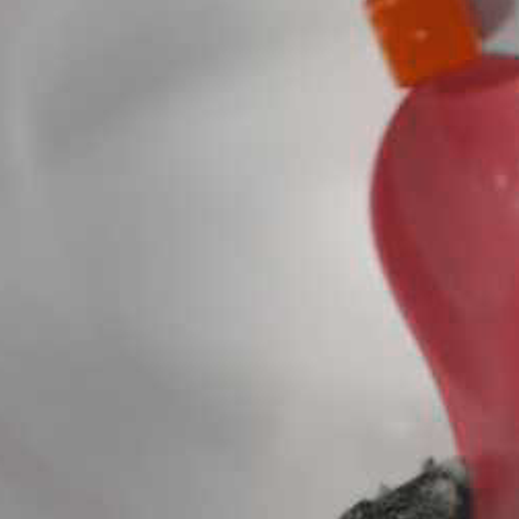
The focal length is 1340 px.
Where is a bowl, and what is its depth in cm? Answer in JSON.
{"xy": [99, 301], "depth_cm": 21.5}
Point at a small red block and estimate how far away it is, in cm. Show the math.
Pixel: (421, 21)
Edge pixels: (379, 44), (476, 8)
Size in the image = √((476 − 379)² + (44 − 8)²) = 103 px
Actual size ≈ 1.5 cm
Depth = focal length × actual size ÷ size in the image = 1340 × 1.5 ÷ 103 = 19.5 cm
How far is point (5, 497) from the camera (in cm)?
19.1
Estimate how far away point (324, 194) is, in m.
0.23
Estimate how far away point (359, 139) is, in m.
0.23
